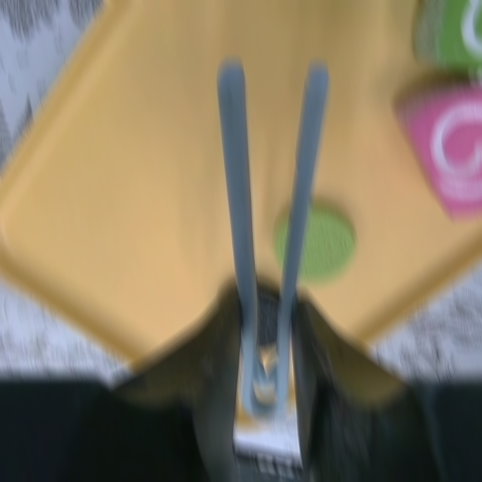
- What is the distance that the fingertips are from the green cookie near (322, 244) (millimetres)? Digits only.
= 95
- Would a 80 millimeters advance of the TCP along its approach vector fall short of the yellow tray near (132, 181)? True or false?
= True
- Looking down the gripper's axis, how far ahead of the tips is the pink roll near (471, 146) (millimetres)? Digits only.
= 69
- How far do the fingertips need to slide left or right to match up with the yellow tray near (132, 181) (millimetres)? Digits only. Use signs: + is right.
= -75
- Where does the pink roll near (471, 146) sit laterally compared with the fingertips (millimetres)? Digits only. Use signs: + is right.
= +87
